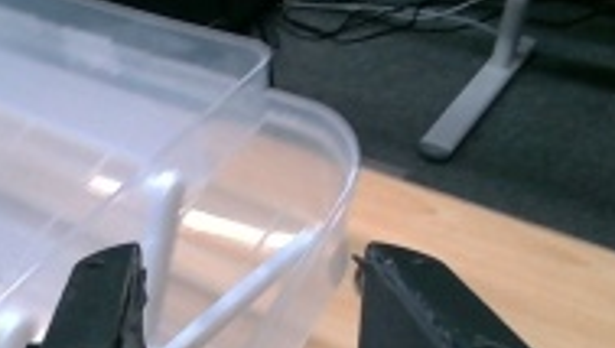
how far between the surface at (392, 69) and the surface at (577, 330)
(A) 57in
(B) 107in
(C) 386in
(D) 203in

(A) 57in

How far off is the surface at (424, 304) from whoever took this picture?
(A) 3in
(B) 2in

(A) 3in

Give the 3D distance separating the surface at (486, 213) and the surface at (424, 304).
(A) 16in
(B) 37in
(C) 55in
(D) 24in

(A) 16in

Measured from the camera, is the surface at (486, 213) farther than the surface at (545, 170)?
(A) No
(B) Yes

(A) No

